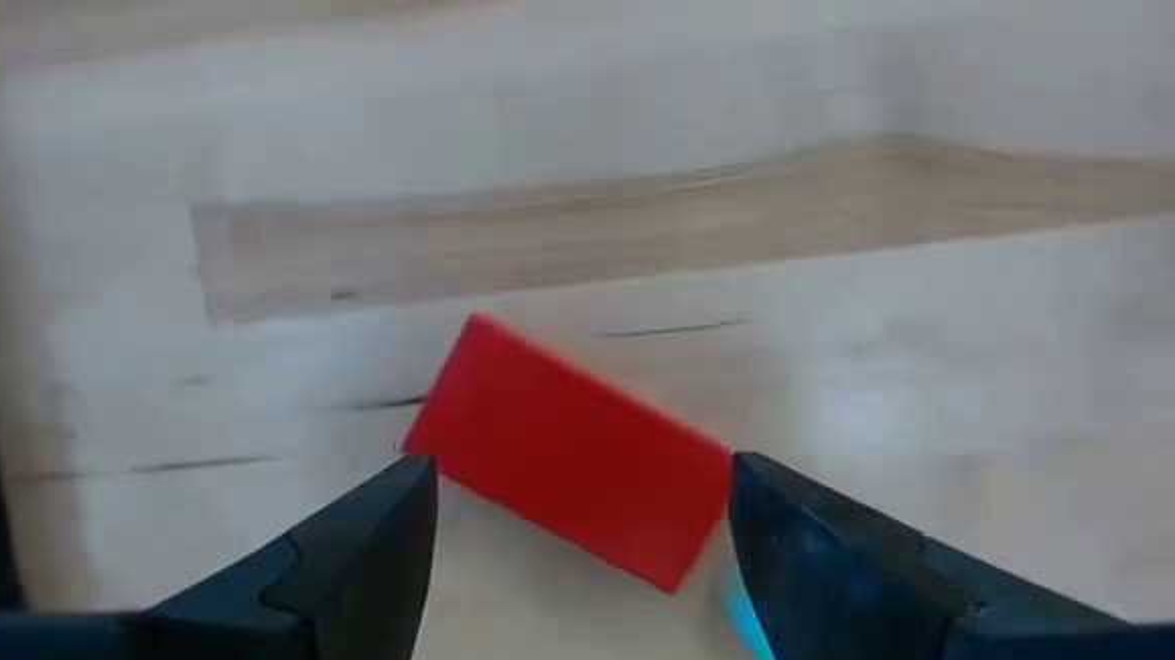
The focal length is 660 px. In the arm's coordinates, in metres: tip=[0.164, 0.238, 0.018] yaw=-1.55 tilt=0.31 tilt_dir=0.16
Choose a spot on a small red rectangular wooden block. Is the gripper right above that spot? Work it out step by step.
Small red rectangular wooden block: at (567, 447)
Where the gripper would land: (587, 470)
Offset right in the image ≈ -0.004 m
Offset up in the image ≈ 0.004 m
Image right, in the arm's axes = (cos(yaw), sin(yaw)) = (cos(-1.55), sin(-1.55)) = (0.021, -1.000)
Image up, in the arm's axes = (-sin(yaw), cos(yaw)) = (1.000, 0.021)
Move = offset right × image right + offset up × image up = -0.004 × (0.021, -1.000) + 0.004 × (1.000, 0.021) = (0.004, 0.004) m
Goal = tip + move = (0.164, 0.238) + (0.004, 0.004) = (0.168, 0.242) m
Length of the move = √(0.004² + 0.004²) = 0.006 m
Lined up (within 0.02 m)? 0.006 < 0.02, so yes
